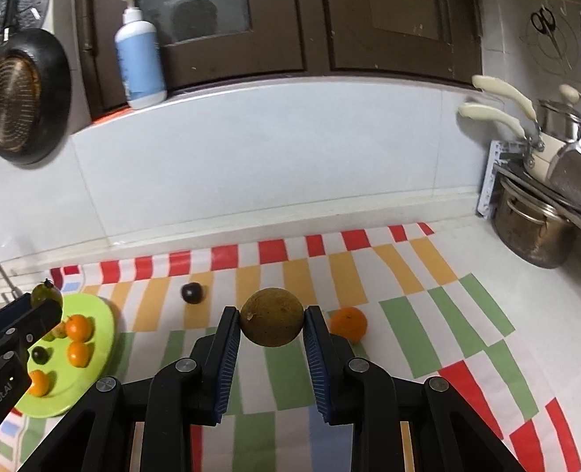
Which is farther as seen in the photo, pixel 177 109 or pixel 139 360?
pixel 177 109

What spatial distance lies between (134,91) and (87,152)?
0.118 m

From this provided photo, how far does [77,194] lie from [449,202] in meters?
0.663

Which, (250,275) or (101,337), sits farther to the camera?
(250,275)

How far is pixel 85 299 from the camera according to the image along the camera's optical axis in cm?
32.2

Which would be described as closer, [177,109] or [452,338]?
[452,338]

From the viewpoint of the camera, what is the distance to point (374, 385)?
6.7 cm

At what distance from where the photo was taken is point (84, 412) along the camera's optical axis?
45 mm

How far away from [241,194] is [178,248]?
134mm

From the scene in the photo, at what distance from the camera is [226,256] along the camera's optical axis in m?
0.414

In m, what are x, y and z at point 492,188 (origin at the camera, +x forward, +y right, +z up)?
(0.426, 0.406, 0.095)

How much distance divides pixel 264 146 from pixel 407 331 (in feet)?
1.001

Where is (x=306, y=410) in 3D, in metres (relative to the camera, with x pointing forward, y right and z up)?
(0.217, 0.018, -0.162)

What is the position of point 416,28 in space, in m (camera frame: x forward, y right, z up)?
(0.348, 0.238, 0.378)

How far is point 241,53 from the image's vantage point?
1.131ft

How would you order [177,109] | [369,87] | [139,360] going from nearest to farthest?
[139,360], [177,109], [369,87]

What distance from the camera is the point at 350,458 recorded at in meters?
0.171

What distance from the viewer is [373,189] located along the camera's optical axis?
43.7cm

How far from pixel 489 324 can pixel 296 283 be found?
0.889 feet

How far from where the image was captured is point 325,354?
3.30 inches

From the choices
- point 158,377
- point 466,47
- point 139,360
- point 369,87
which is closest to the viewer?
point 158,377

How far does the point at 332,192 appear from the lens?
426mm

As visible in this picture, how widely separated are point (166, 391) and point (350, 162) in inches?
15.66
